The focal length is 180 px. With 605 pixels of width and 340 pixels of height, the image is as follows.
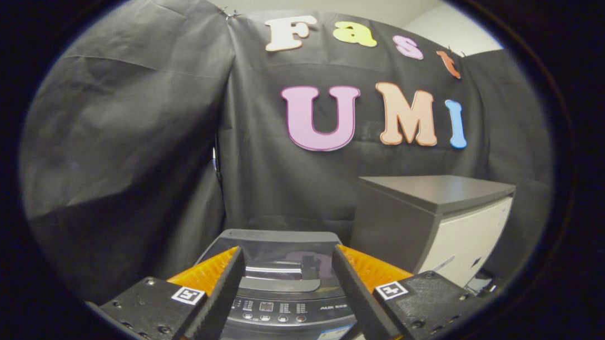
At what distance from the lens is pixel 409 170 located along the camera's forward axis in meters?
0.66

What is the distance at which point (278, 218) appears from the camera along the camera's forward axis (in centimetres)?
68.5

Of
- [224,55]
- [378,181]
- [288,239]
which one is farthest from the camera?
[224,55]

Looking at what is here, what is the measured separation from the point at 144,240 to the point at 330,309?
0.45 metres

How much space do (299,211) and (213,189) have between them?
1.101ft

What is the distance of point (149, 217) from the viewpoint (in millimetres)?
317

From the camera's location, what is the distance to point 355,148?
65.4 centimetres

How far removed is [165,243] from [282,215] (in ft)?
1.46

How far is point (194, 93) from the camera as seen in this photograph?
0.45 metres

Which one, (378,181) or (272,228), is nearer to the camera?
(378,181)

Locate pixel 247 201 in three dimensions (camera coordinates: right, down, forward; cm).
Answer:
(-20.5, 13.4, 64.8)

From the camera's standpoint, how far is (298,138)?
26.02 inches

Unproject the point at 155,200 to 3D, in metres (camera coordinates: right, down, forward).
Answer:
(-0.371, 0.085, 0.346)

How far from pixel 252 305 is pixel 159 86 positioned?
60.8 centimetres

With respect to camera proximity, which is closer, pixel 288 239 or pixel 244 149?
pixel 288 239

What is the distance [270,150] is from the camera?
66.8cm

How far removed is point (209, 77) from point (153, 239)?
2.015 ft

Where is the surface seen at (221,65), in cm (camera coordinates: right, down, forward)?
(-30.7, -48.0, 55.3)

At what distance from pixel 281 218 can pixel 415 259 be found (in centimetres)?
56.3

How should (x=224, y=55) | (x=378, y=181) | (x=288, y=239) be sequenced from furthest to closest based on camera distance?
(x=224, y=55)
(x=288, y=239)
(x=378, y=181)

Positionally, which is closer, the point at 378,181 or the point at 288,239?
the point at 378,181

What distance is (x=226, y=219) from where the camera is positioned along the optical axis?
0.61 m

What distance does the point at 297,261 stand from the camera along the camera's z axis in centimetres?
38.0
